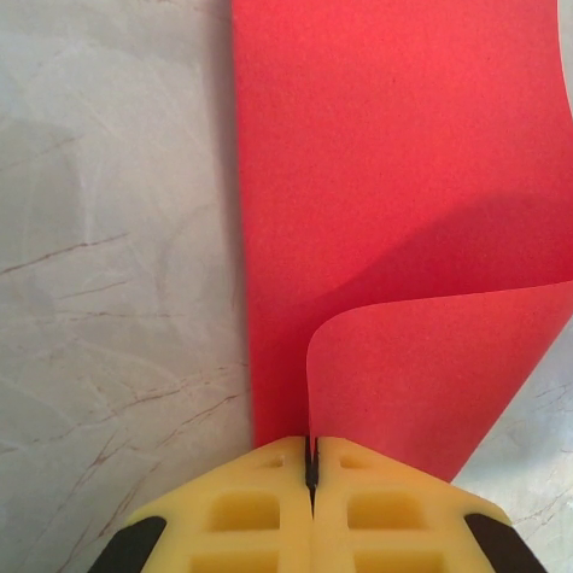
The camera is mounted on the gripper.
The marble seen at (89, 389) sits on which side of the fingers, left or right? left
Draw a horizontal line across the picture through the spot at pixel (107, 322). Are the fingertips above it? no
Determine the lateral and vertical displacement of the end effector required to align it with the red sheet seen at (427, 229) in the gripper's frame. 25 millimetres right / 37 millimetres up
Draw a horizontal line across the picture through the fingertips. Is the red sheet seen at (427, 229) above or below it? above
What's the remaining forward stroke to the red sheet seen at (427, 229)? 31 millimetres
